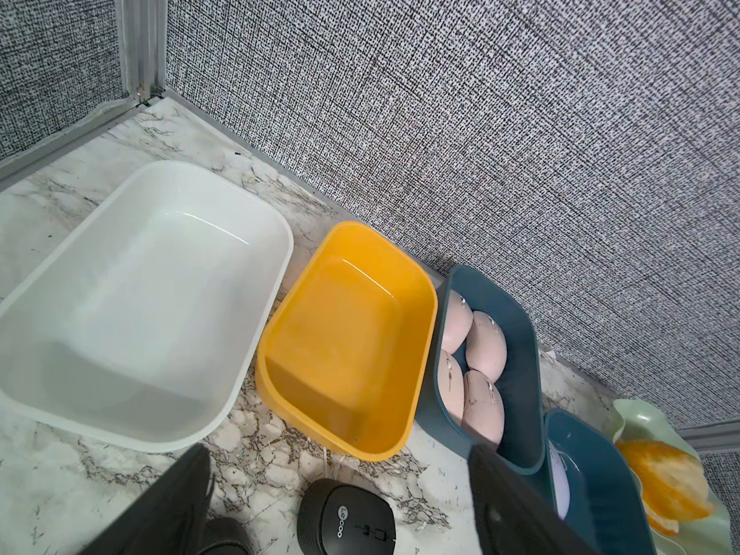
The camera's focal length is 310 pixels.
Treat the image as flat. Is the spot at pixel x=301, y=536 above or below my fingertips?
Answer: Below
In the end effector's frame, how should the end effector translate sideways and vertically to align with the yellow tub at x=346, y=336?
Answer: Right: 0.017 m and down: 0.137 m
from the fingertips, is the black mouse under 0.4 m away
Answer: Yes
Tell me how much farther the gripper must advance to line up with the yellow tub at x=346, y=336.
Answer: 0.247 m
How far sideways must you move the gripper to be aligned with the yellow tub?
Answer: Right: 0.017 m
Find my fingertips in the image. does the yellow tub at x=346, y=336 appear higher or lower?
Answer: Higher
